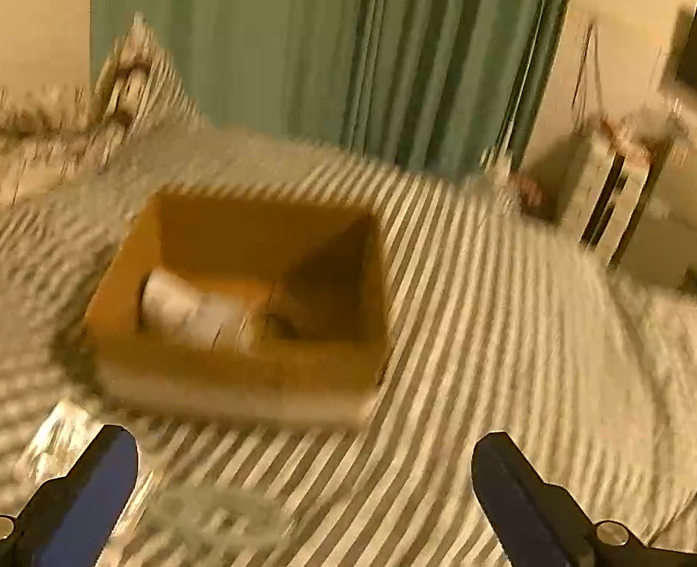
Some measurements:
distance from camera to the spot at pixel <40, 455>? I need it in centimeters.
Around 26.2 centimeters.
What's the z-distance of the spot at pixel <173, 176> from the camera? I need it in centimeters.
Around 63.1 centimeters.
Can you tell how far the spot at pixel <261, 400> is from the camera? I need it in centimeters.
Around 32.8 centimeters.
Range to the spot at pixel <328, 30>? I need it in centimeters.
Around 179.0 centimeters.
